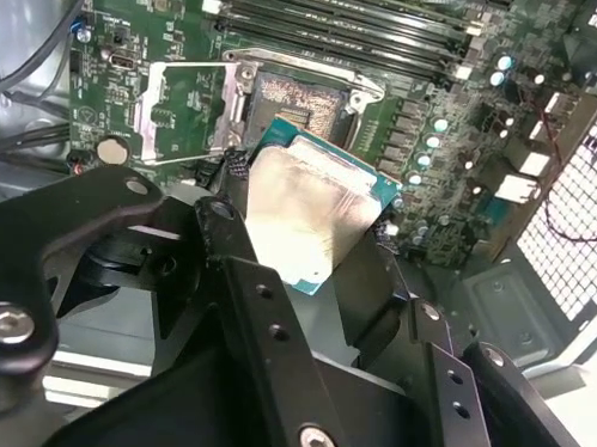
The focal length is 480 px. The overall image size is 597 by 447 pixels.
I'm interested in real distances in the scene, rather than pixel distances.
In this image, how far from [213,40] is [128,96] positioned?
6.6 centimetres

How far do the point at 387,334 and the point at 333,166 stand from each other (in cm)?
5.0

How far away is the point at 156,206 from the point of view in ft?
0.335

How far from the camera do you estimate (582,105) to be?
0.293m

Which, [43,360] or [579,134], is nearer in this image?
[43,360]

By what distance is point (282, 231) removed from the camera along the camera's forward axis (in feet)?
0.496

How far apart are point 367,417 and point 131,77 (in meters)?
0.273

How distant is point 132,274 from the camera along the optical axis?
101 mm

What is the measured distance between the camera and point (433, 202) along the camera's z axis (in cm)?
35.1

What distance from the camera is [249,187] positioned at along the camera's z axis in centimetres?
14.2

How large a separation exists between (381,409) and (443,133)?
0.876ft

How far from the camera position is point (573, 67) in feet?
0.972

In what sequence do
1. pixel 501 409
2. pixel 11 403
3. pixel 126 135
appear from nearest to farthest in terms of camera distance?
pixel 11 403
pixel 501 409
pixel 126 135

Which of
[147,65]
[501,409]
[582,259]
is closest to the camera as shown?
[501,409]

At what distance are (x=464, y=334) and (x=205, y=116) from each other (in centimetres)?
22.0

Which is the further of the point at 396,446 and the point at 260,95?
the point at 260,95

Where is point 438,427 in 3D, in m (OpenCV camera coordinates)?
(0.023, 0.033, 0.077)

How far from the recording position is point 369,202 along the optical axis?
147mm

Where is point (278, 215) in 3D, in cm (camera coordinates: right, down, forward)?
(-0.6, -0.2, 14.8)

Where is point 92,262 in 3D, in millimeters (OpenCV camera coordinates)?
(-43, 8, 97)

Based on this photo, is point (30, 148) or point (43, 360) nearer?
point (43, 360)

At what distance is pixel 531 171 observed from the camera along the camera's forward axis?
30.7 cm

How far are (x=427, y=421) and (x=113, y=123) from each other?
0.947 feet
